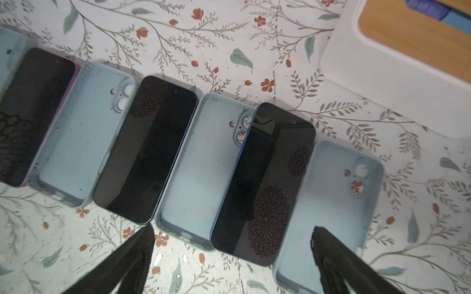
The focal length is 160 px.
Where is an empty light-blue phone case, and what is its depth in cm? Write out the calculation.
Pixel: (331, 211)
Endpoints: (293, 210), (366, 236)
Apparent size = √((366 - 293)² + (236 - 210)²) = 77 px
Physical size ≈ 7.9 cm
Distance = focal length · physical size / apparent size = 160 · 7.9 / 77 = 16.4 cm
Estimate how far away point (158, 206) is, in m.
0.181
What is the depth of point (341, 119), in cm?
19.2
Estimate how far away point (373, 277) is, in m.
0.064
